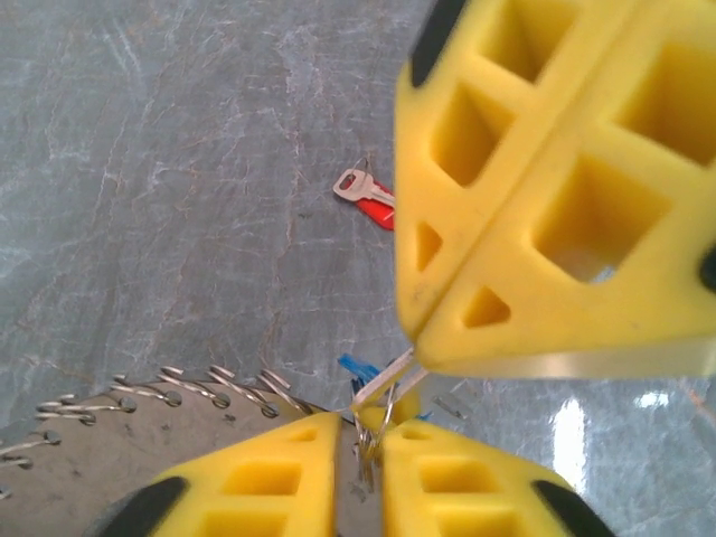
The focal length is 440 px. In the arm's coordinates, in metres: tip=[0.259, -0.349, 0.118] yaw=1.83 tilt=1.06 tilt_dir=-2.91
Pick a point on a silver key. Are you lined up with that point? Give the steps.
Silver key: at (361, 189)
Going straight down, the gripper lands at: (358, 432)
Error right in the picture ≈ 0.006 m
Error up in the picture ≈ 0.169 m
Picture right, in the arm's axes = (cos(yaw), sin(yaw)) = (cos(1.83), sin(1.83)) = (-0.256, 0.967)
Picture up, in the arm's axes = (-sin(yaw), cos(yaw)) = (-0.967, -0.256)
Move = error right × picture right + error up × picture up = 0.006 × (-0.256, 0.967) + 0.169 × (-0.967, -0.256) = (-0.165, -0.037) m
New position = tip + move = (0.259, -0.349) + (-0.165, -0.037) = (0.094, -0.386) m
Length of the move = √((-0.165)² + (-0.037)²) = 0.169 m
Lined up (within 0.02 m)? 0.169 ≥ 0.02, so no
